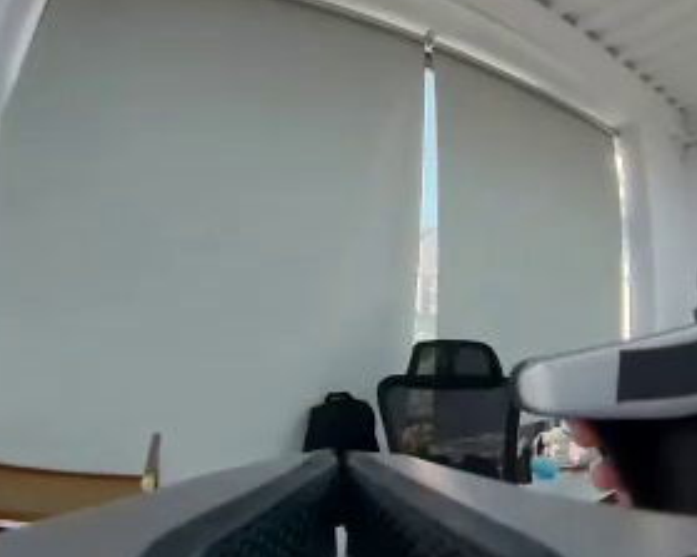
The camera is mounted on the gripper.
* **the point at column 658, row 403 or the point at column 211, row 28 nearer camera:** The point at column 658, row 403.
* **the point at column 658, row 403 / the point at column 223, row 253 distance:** 1.42 m.
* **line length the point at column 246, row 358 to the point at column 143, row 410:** 0.43 m.
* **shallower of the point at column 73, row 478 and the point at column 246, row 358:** The point at column 73, row 478.
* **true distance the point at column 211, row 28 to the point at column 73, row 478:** 1.79 m.
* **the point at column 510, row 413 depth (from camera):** 1.35 m.
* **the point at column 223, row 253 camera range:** 1.40 m.
